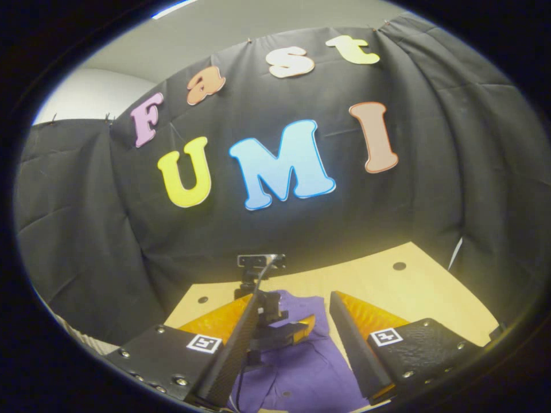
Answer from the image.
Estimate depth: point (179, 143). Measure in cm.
72.0 cm.
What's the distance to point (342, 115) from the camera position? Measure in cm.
59.8 cm.
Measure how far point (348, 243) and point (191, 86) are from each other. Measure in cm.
112.7 cm.
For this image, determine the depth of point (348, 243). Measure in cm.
70.0 cm.
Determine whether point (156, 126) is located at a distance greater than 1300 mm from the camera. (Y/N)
N.
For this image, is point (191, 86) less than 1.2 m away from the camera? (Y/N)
Y.
